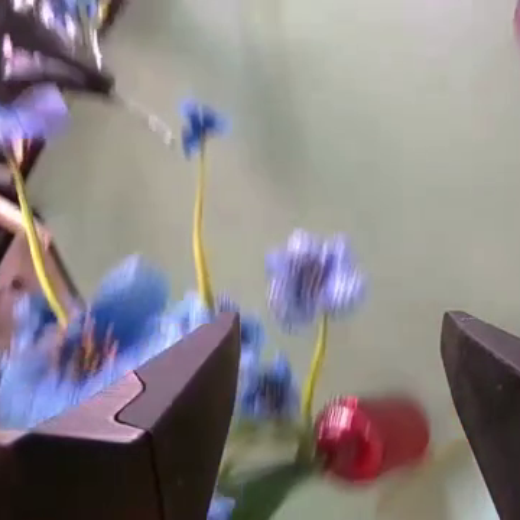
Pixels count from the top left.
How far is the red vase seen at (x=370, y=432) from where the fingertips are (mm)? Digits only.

232

